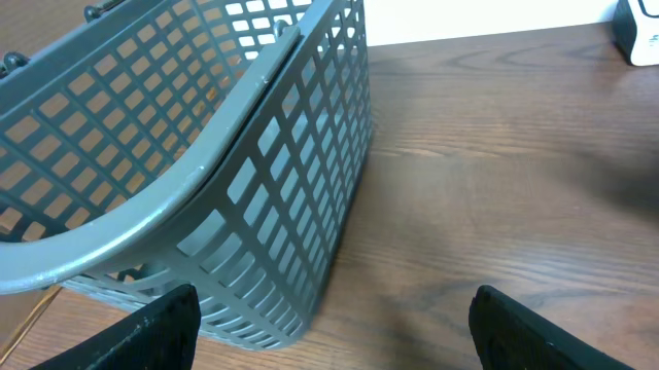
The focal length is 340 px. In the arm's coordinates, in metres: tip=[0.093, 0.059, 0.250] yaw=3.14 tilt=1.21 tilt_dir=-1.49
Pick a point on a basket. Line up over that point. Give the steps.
Basket: pixel (222, 128)
Where the gripper would land: below the image
Error right in the image: about -0.044 m
Error up in the image: about 0.075 m
Image right, in the arm's axes = (cos(yaw), sin(yaw)) = (cos(3.14), sin(3.14)) = (-1.000, 0.002)
Image up, in the arm's axes = (-sin(yaw), cos(yaw)) = (-0.002, -1.000)
Move = error right * image right + error up * image up = -0.044 * (-1.000, 0.002) + 0.075 * (-0.002, -1.000) = (0.044, -0.075) m
New position = tip + move = (0.093, 0.059) + (0.044, -0.075) = (0.137, -0.016) m
Length of the move = sqrt(0.044^2 + (-0.075)^2) = 0.087 m
Lined up already (within 0.02 m)? 0.087 >= 0.02, so no
